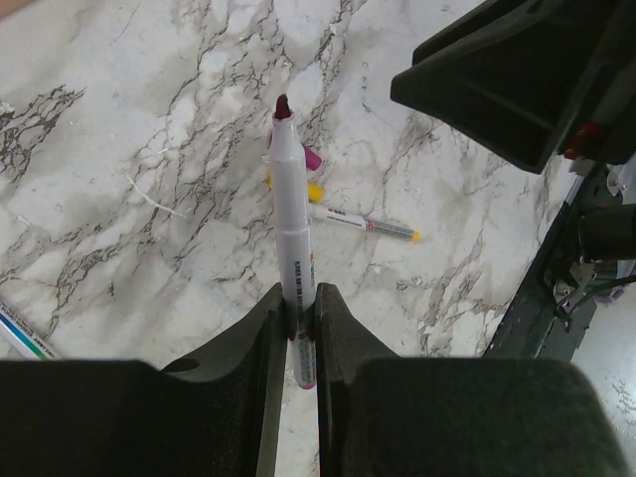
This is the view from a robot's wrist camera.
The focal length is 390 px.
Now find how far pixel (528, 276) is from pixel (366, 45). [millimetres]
about 287 millimetres
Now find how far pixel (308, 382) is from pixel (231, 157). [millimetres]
about 168 millimetres
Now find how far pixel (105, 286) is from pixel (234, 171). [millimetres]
about 105 millimetres
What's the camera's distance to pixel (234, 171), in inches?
about 10.3 inches
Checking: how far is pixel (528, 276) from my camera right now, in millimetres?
about 414 millimetres
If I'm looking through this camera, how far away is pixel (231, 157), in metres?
about 0.260 metres
